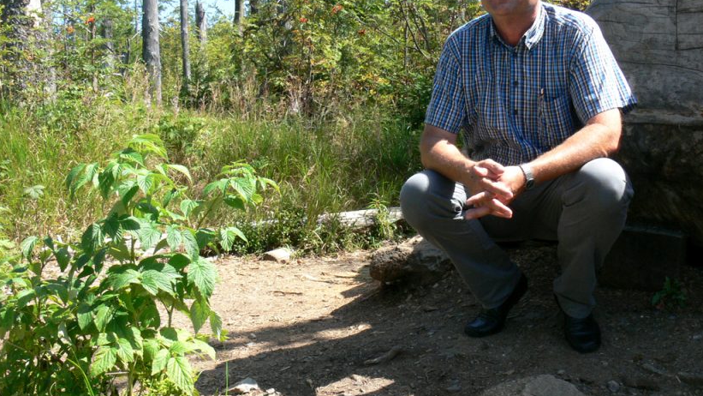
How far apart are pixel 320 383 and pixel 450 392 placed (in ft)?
1.81

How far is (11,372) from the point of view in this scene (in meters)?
2.29

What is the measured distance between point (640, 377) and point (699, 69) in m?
1.25

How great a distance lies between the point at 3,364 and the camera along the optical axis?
226 cm

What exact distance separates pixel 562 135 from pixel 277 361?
1.55 meters

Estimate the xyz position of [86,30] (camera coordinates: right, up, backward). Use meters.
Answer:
(-3.38, 2.14, -9.41)

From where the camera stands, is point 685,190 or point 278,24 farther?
point 278,24

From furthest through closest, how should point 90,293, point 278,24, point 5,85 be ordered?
point 278,24 → point 5,85 → point 90,293

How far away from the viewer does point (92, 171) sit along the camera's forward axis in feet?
6.98

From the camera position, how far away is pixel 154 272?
2.06 m

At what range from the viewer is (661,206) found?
3.08 meters

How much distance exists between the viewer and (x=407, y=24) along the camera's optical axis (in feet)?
28.0

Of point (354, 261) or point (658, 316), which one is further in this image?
point (354, 261)

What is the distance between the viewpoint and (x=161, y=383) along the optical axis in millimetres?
2248

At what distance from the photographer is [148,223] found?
216 cm

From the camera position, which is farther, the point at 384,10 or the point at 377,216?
the point at 384,10

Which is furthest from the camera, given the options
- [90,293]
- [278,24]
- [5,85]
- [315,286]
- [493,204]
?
[278,24]

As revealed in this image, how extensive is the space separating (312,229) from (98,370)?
3371mm

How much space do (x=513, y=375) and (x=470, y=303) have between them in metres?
0.77

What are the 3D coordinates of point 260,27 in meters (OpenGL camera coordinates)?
(-1.16, 2.19, -9.45)

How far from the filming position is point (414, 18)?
28.9ft

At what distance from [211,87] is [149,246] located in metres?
6.47

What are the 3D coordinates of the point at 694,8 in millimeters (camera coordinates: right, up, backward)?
(1398, 774, -3006)
